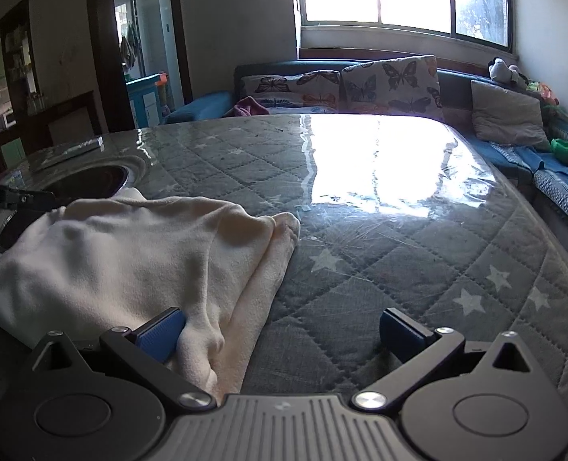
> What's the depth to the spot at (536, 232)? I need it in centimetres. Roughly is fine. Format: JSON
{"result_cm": 21}
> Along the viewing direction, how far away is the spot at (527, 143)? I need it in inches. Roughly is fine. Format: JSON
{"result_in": 54}
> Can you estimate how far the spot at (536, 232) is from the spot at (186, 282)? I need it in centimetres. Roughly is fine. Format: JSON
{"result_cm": 31}
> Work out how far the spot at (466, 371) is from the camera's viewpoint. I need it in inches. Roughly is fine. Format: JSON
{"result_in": 3}
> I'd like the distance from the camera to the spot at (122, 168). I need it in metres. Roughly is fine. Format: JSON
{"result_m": 0.42}
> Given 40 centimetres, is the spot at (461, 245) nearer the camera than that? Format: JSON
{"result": true}
